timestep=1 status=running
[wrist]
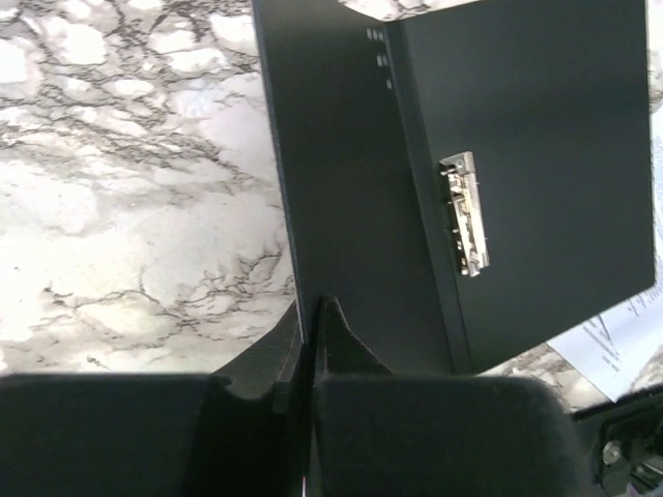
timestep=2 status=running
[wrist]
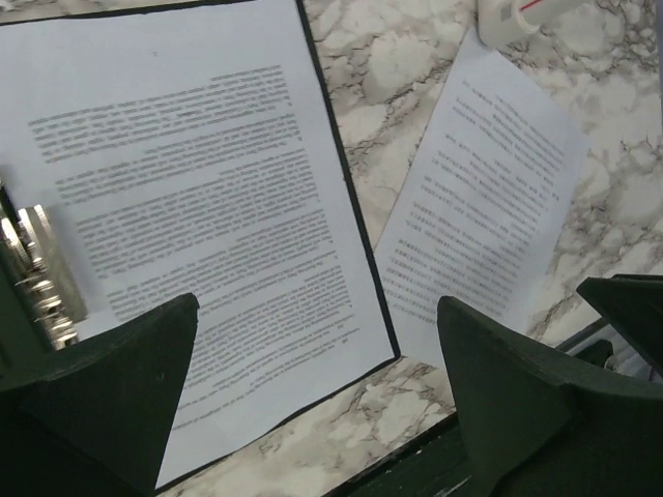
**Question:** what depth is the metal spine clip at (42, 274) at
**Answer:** Approx. 0.236 m

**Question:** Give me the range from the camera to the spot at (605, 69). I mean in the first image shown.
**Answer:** Approx. 0.347 m

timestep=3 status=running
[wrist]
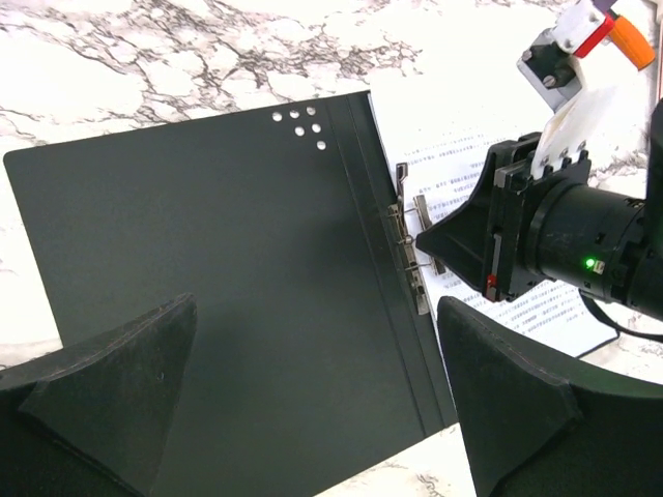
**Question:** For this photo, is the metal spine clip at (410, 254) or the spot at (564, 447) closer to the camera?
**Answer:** The spot at (564, 447)

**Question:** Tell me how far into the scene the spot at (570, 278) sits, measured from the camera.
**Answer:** Approx. 0.226 m

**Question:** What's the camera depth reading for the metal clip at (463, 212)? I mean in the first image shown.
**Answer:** Approx. 0.327 m

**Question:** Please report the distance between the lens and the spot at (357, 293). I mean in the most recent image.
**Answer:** Approx. 0.339 m

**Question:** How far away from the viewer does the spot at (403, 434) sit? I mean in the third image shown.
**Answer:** Approx. 0.346 m

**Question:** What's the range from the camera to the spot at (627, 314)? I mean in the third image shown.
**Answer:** Approx. 0.444 m

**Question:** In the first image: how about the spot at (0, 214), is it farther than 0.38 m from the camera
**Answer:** No

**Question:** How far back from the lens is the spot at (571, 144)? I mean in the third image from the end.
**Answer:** Approx. 0.352 m

